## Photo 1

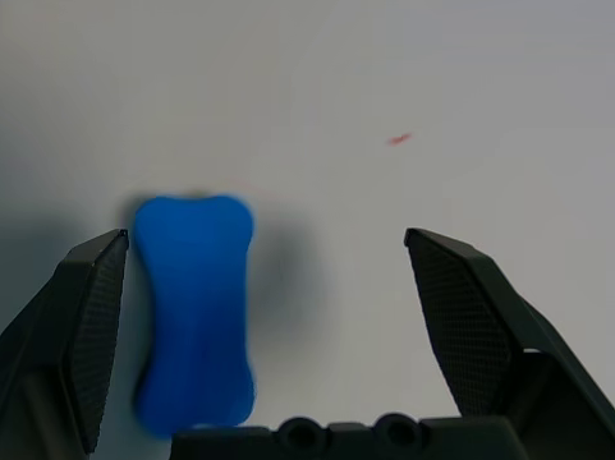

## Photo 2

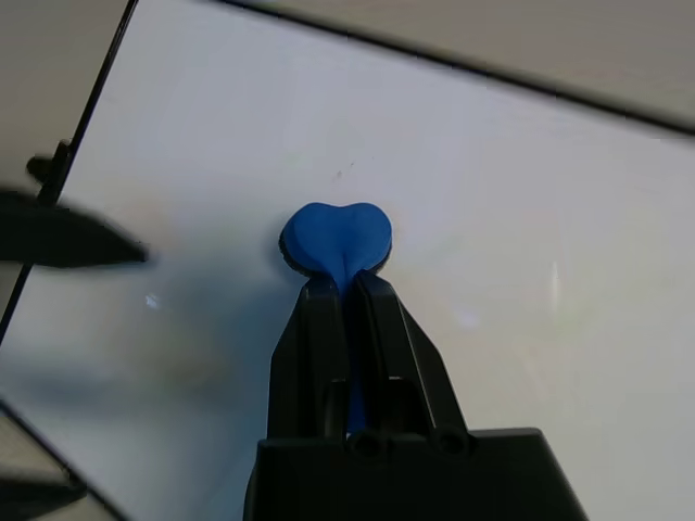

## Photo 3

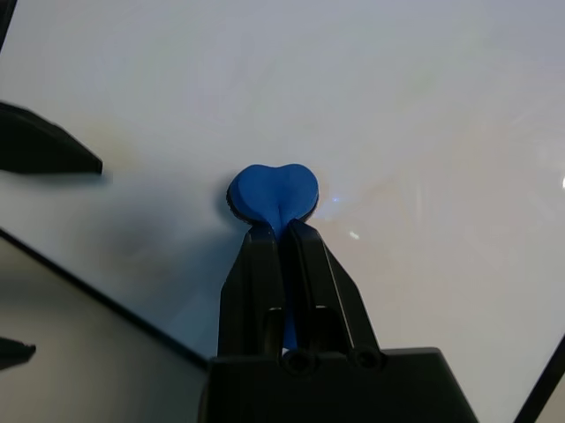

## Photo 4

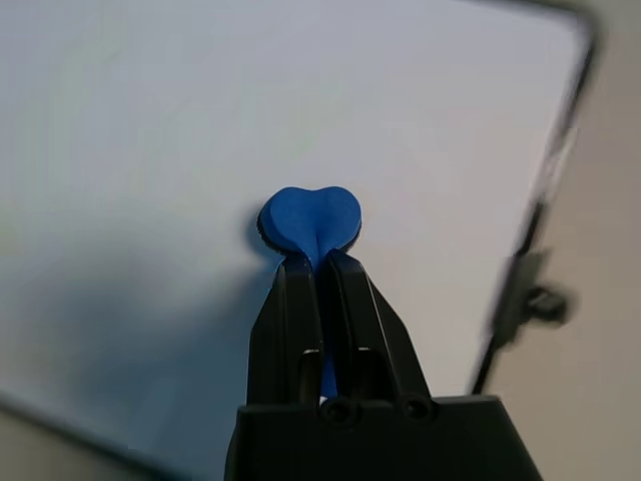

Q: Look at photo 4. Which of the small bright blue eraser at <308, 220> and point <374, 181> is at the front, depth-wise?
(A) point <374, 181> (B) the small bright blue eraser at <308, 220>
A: B
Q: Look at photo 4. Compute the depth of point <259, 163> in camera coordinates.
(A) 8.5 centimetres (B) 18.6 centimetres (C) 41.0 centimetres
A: B
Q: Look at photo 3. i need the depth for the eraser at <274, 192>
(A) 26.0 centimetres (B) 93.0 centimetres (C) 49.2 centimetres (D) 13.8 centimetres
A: D
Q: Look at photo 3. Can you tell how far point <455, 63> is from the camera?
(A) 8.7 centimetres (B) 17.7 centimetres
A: B
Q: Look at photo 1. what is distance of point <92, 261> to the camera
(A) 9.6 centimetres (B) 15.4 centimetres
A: A
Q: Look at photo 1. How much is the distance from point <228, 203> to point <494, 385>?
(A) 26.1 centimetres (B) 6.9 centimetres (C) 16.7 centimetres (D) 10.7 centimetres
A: D
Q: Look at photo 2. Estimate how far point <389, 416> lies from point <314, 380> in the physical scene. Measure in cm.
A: 1.8 centimetres
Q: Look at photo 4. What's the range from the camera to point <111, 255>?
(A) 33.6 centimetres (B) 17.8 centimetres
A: B
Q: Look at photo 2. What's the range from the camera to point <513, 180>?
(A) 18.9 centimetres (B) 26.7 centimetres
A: A
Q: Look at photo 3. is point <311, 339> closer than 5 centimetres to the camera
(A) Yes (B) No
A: B
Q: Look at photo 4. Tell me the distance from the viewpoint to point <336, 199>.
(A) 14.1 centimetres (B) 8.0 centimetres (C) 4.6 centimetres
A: A
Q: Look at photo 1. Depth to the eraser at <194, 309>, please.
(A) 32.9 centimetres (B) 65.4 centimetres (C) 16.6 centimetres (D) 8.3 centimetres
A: C
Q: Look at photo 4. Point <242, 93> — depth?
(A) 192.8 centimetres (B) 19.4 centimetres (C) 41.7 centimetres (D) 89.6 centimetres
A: B
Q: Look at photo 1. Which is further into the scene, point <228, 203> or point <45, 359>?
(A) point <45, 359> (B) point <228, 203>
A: B
